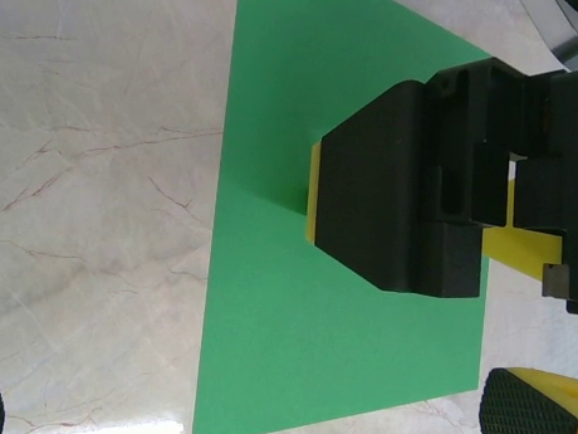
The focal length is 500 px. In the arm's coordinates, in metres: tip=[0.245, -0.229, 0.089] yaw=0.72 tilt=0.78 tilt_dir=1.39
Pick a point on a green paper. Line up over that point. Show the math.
Green paper: at (308, 345)
Going straight down, the gripper lands at: (93, 323)
Gap right in the image ≈ 0.090 m
Gap up in the image ≈ -0.022 m
Image right, in the arm's axes = (cos(yaw), sin(yaw)) = (cos(0.72), sin(0.72)) = (0.752, 0.659)
Image up, in the arm's axes = (-sin(yaw), cos(yaw)) = (-0.659, 0.752)
Move = gap right * image right + gap up * image up = 0.090 * (0.752, 0.659) + (-0.022) * (-0.659, 0.752) = (0.082, 0.043) m
Target = tip + move = (0.245, -0.229) + (0.082, 0.043) = (0.327, -0.186) m
Distance to move = sqrt(0.082^2 + 0.043^2) = 0.093 m
Lined up already (within 0.02 m)? 0.093 >= 0.02, so no
